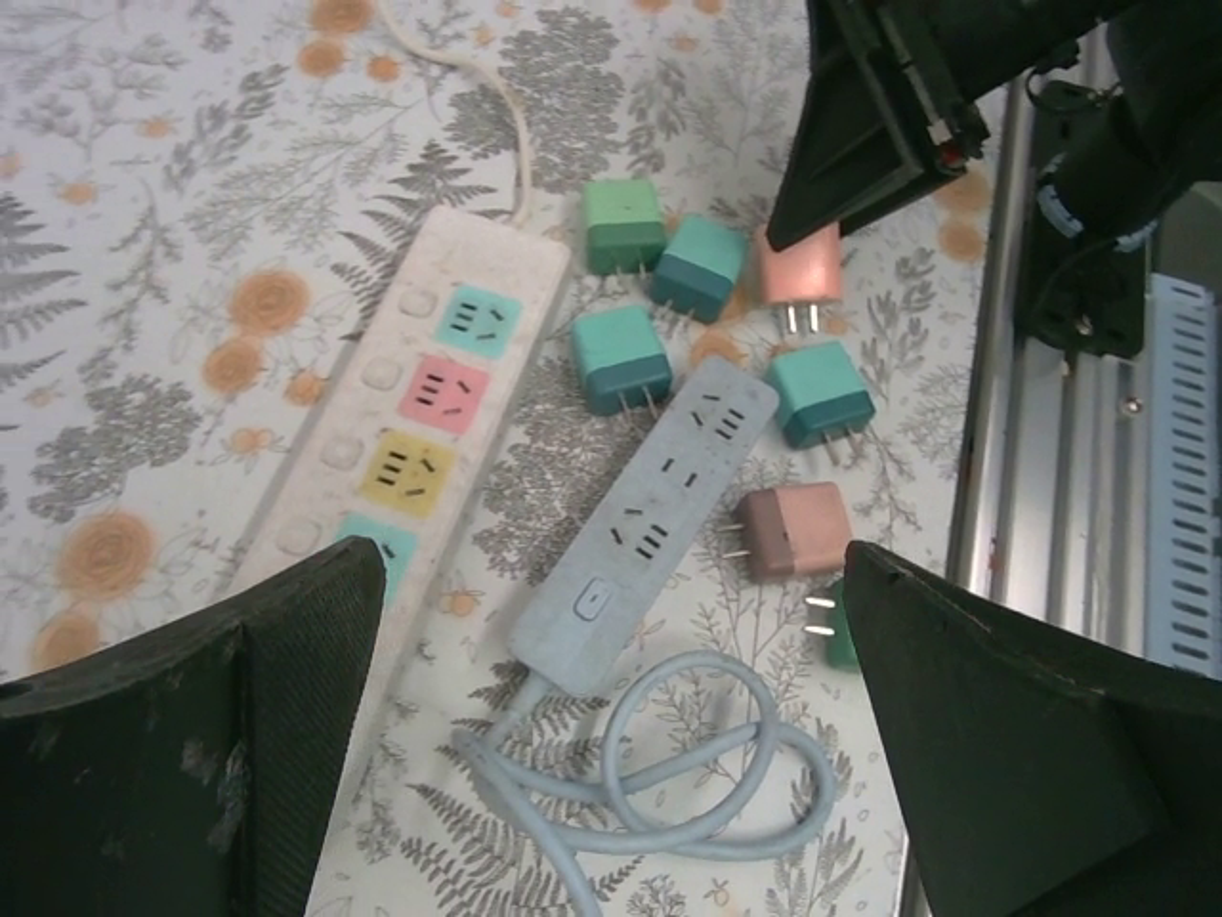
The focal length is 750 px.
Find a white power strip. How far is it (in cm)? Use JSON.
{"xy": [396, 453], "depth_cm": 33.7}
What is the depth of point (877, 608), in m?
0.128
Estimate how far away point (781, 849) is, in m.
0.312
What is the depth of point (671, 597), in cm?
35.3
